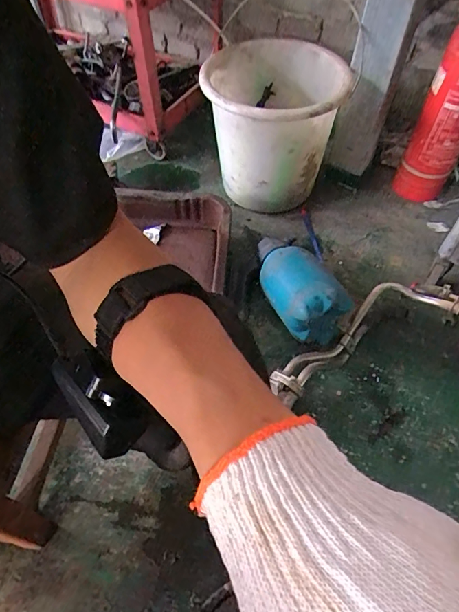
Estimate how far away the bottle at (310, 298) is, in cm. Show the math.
Opposite edges: (259, 242), (337, 333)
Physical size ≈ 24.0 cm
Size in pixels = √((337 − 259)² + (333 − 242)²) = 120 px
Focal length ≈ 410 px
Depth = focal length × physical size / size in pixels = 410 × 24.0 / 120 = 82.0 cm
